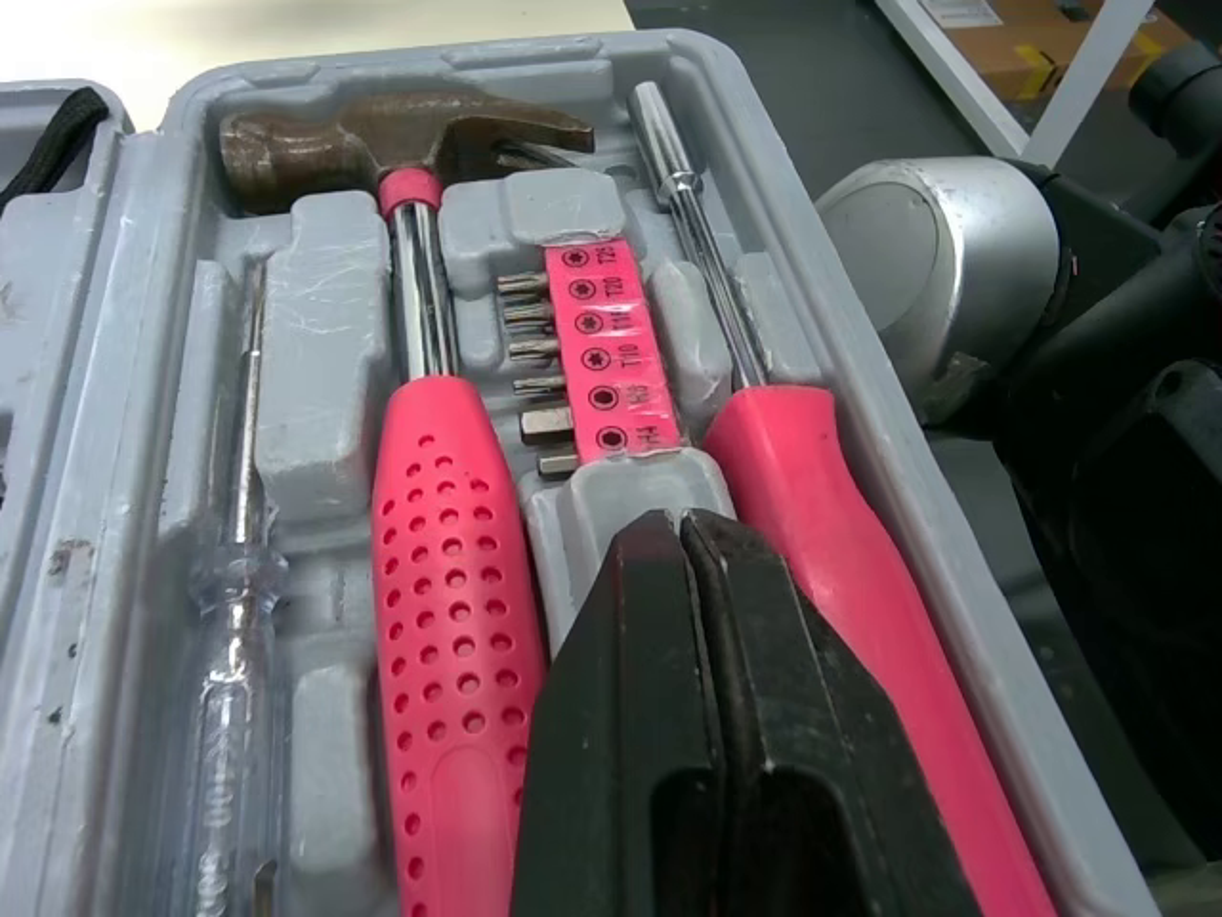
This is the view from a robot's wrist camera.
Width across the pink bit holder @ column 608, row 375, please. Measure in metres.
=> 0.016
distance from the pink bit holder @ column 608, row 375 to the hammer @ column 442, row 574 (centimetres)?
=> 4.1
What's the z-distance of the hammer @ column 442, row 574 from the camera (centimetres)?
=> 9.9
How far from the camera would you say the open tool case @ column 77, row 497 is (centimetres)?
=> 10.1
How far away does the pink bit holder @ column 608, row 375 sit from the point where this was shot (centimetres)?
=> 11.9
